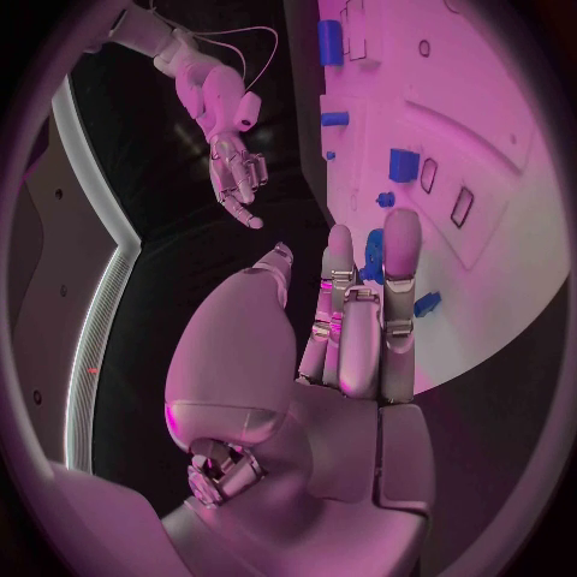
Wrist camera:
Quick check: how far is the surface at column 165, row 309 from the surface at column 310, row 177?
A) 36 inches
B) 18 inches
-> A
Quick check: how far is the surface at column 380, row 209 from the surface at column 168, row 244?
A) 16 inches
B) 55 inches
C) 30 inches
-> B
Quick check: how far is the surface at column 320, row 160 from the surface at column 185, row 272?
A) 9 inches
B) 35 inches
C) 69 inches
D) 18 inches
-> B
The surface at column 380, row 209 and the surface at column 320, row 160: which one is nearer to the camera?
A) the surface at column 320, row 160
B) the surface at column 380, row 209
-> B
